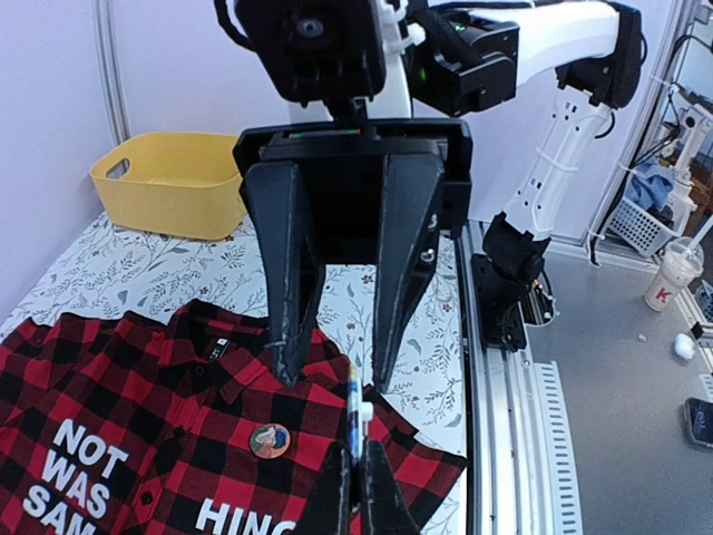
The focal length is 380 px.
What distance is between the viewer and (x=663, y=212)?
70.1 cm

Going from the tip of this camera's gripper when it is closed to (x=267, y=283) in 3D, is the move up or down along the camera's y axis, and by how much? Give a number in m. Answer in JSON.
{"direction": "up", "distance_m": 0.045}

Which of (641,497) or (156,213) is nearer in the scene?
(641,497)

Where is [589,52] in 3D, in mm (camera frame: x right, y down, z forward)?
(224, -198, 274)

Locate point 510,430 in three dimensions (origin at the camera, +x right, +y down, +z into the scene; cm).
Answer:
(19.1, 20.4, 40.4)

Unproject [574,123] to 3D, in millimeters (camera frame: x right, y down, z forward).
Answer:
(250, -157, 360)

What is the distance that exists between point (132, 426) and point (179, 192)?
1.146 ft

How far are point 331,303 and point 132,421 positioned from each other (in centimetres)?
31.3

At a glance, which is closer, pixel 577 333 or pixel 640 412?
pixel 640 412

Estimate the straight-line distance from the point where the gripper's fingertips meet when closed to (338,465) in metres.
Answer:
0.017

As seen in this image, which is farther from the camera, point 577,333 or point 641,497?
point 577,333

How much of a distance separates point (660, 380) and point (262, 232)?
653 mm

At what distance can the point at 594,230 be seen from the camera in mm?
675

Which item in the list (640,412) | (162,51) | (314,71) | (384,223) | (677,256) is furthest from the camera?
(162,51)

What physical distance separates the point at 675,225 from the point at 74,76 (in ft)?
4.238

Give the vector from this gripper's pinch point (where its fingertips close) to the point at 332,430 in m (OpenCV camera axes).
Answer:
(-0.022, 0.124, 0.277)

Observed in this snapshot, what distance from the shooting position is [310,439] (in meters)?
0.364

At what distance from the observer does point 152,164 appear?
28.76 inches

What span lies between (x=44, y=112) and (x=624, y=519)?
1.045m

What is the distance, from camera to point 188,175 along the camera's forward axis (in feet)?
2.472

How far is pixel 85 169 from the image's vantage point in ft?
2.019

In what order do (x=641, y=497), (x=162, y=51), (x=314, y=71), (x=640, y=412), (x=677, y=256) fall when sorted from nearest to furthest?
(x=314, y=71) → (x=641, y=497) → (x=640, y=412) → (x=677, y=256) → (x=162, y=51)

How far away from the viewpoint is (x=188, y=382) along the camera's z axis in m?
0.413

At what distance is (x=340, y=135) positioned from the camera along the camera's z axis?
0.475 feet

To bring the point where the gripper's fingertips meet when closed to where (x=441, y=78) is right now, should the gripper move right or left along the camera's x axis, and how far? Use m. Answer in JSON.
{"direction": "right", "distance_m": 0.052}

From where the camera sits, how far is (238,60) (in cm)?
59.3

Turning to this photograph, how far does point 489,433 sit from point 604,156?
53.7cm
